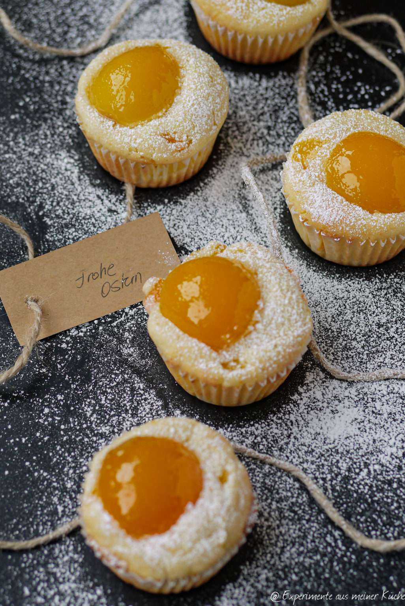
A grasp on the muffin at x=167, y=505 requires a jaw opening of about 70 millimeters.
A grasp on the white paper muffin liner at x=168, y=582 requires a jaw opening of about 55 millimeters.
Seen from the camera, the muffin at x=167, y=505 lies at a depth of 295 millimeters.
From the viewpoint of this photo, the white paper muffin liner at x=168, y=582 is 297 millimeters away.
